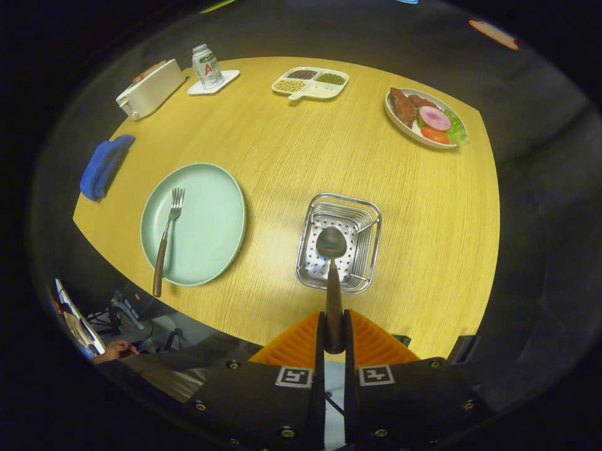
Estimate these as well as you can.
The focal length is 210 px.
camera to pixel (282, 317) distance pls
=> Around 272 mm.
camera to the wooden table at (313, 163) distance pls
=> Around 328 mm.
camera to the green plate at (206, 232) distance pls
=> Around 305 mm.
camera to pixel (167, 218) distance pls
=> Around 313 mm.
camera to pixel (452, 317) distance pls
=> Around 250 mm.
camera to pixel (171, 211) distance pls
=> Around 310 mm.
